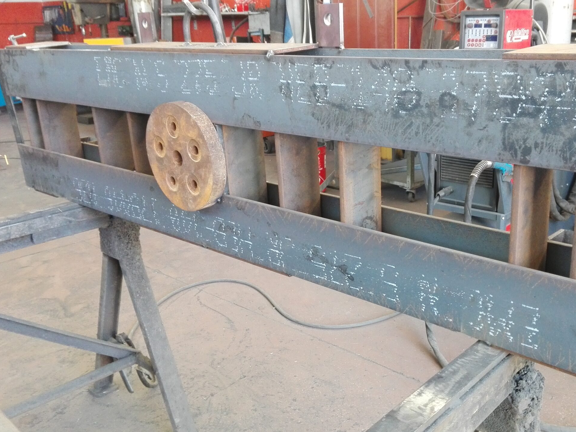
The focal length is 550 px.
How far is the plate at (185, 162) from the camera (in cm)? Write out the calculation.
Edge pixels: (170, 102), (202, 209)
Actual span ~ 24.8 cm
Apparent span = sqrt((202 - 170)**2 + (209 - 102)**2) = 112 px
Depth = focal length * actual span / apparent span = 550 * 24.8 / 112 = 121.8 cm
